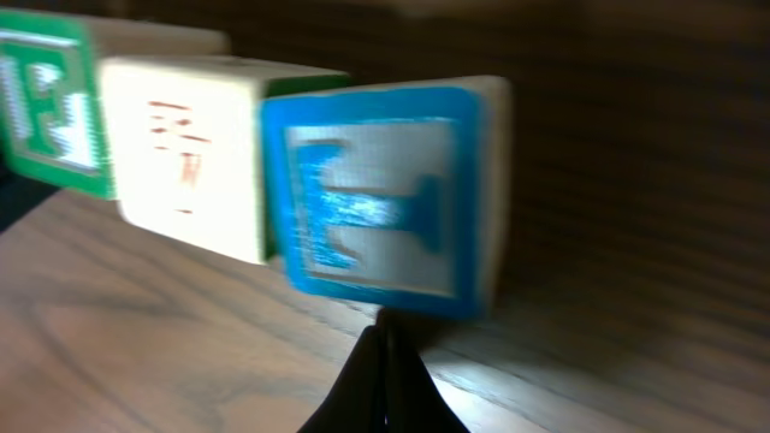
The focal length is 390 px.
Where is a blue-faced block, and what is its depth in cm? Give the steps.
Position in the image: (389, 160)
Opposite edges: (383, 85), (399, 307)
Size in the image = sqrt((399 - 383)^2 + (307 - 85)^2) = 223 px
Real size ≈ 2.9 cm
Distance from the camera = focal length * real size / size in the image = 390 * 2.9 / 223 = 5.1 cm
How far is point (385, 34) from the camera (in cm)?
7.1
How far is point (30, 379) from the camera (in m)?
0.188
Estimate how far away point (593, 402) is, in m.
0.081
